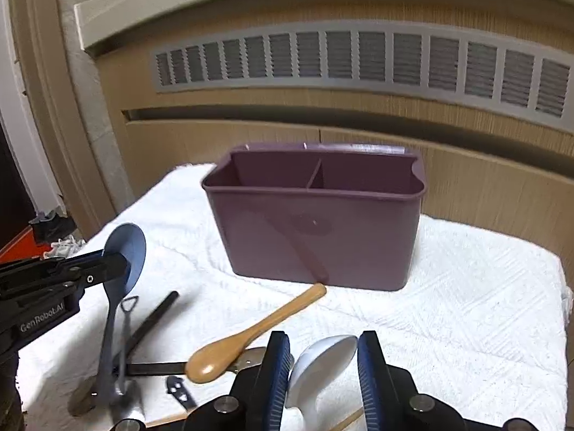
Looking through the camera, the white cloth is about 27.1 cm away.
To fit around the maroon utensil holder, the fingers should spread 17.4 cm.
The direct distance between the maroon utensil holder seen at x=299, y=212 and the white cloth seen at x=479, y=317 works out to 18.2 cm.
